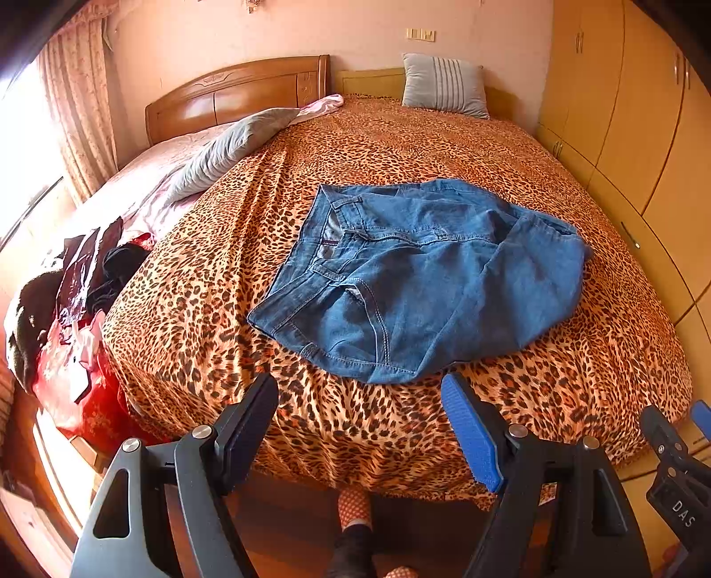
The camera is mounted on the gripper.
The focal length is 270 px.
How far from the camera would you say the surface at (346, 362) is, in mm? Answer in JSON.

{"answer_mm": 302}

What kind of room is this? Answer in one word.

Bedroom

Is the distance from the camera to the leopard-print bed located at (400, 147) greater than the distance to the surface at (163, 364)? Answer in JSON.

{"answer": true}

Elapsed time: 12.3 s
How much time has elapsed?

The elapsed time is 12.3 seconds.

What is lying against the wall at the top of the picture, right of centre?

It is a grey pillow with darker stripes.

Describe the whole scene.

A denim garment is laid out on a bed with a leopard-print cover, with gripper jaws in front of it. Pillows lie toward the back, and wooden cupboards line the right side. On the left there is a curtained window and a pile of clothes and bags.

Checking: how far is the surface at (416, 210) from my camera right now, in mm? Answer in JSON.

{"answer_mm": 451}

